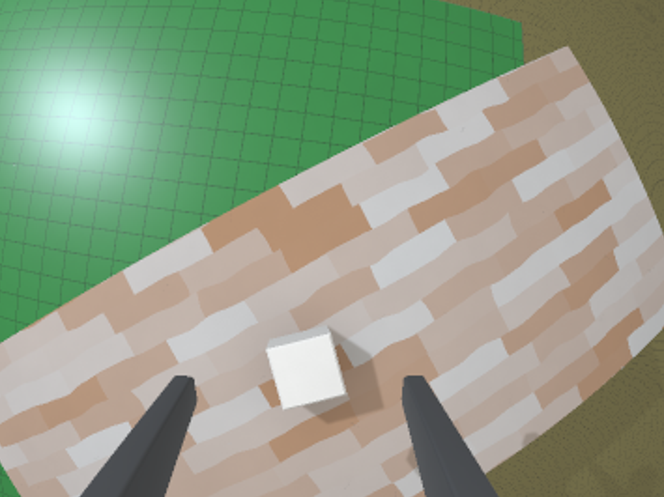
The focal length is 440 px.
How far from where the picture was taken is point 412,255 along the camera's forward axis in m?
0.299

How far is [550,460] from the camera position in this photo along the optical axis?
1068mm

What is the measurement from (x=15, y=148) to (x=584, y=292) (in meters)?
0.470

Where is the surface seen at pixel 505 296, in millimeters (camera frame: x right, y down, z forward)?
(128, 36, 304)

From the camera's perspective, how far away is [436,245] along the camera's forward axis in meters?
0.301

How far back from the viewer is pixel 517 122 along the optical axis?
1.023ft

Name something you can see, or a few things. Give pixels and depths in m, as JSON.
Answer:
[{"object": "cube", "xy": [305, 367], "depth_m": 0.250}]

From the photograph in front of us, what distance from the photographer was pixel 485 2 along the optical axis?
1.120 meters

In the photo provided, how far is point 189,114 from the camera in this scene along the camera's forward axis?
0.955 ft

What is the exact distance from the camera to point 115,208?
28.3cm

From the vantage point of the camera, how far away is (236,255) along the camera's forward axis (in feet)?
0.947

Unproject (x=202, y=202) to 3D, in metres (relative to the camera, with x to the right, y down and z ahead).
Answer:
(-0.089, -0.031, 0.289)

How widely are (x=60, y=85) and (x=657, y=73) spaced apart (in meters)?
1.723
